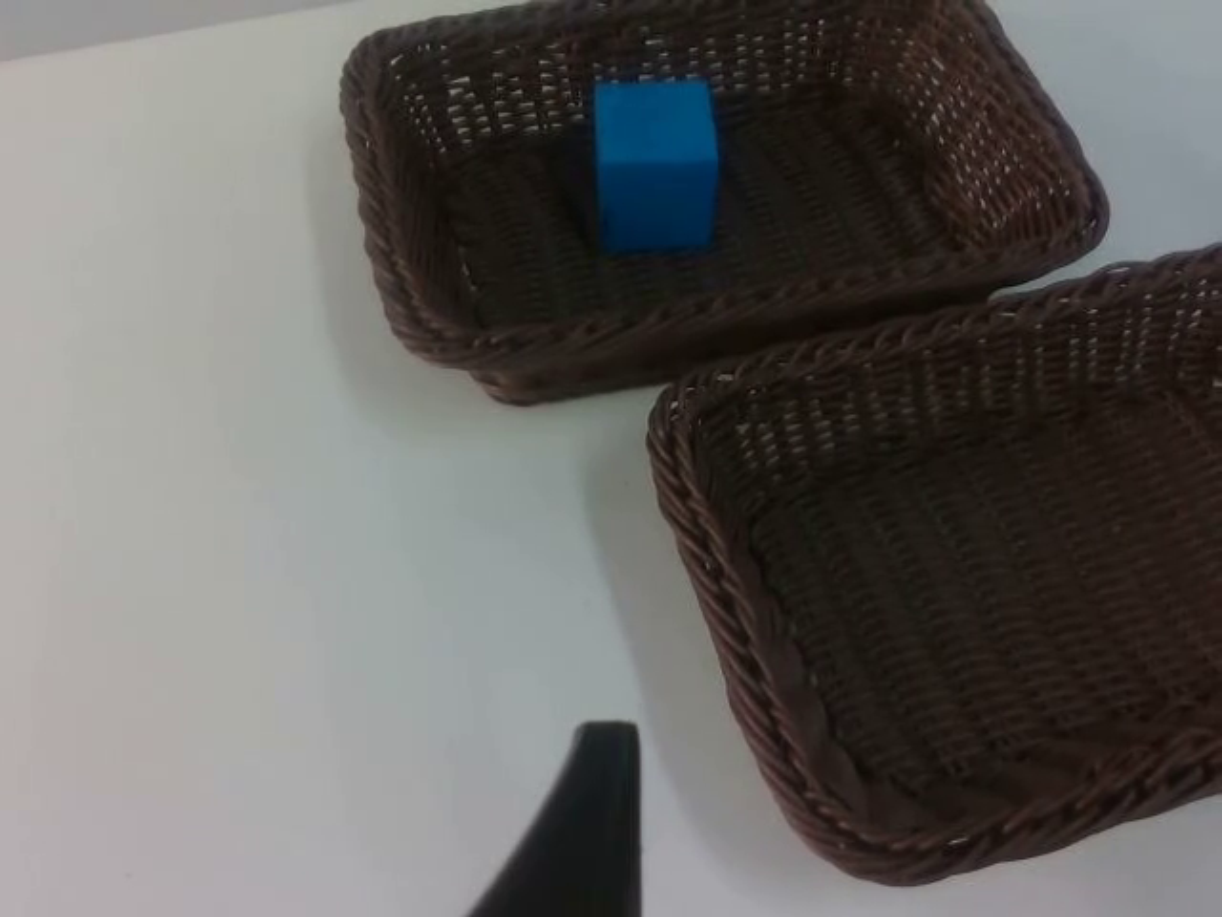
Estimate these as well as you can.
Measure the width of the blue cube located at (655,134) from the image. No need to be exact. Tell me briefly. 49 mm, roughly.
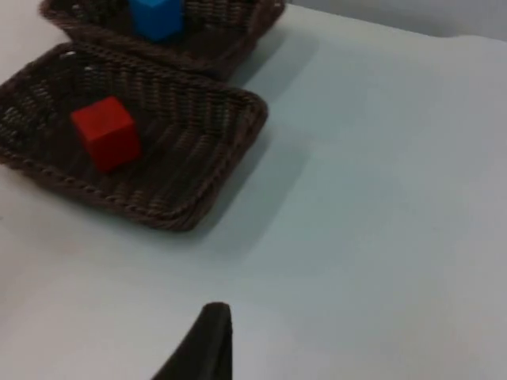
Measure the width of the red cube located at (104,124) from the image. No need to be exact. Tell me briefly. 54 mm, roughly.
